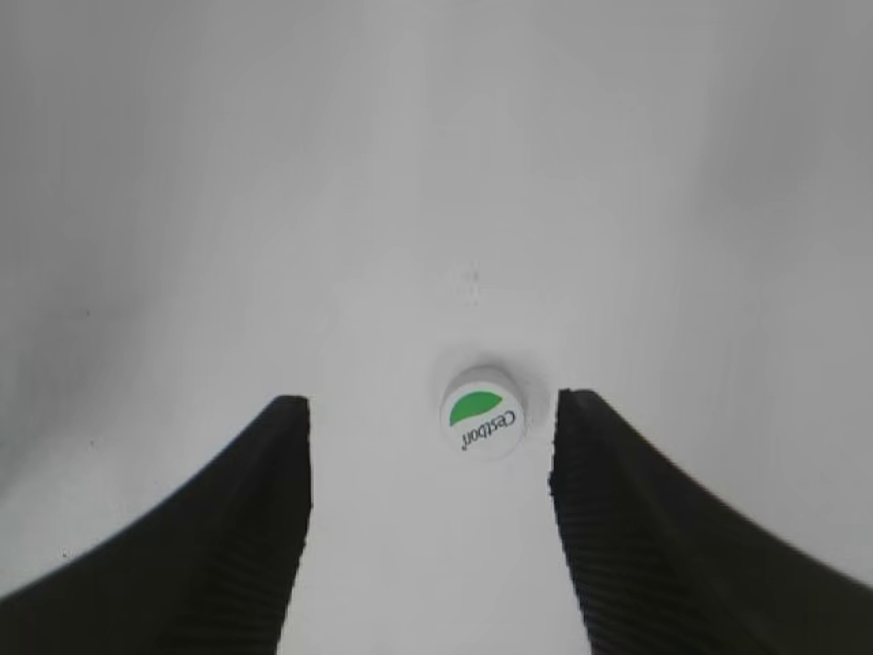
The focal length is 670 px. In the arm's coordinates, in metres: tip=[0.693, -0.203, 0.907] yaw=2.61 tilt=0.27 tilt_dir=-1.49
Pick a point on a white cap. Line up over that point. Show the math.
White cap: at (483, 426)
Where the gripper would land: (480, 300)
Error right in the picture ≈ 0.002 m
Error up in the picture ≈ -0.043 m
Picture right, in the arm's axes = (cos(yaw), sin(yaw)) = (cos(2.61), sin(2.61)) = (-0.862, 0.507)
Picture up, in the arm's axes = (-sin(yaw), cos(yaw)) = (-0.507, -0.862)
Move = error right × picture right + error up × picture up = 0.002 × (-0.862, 0.507) + (-0.043) × (-0.507, -0.862) = (0.020, 0.038) m
New position = tip + move = (0.693, -0.203) + (0.020, 0.038) = (0.713, -0.165) m
Length of the move = √(0.020² + 0.038²) = 0.043 m
Lined up already (within 0.02 m)? 0.043 ≥ 0.02, so no
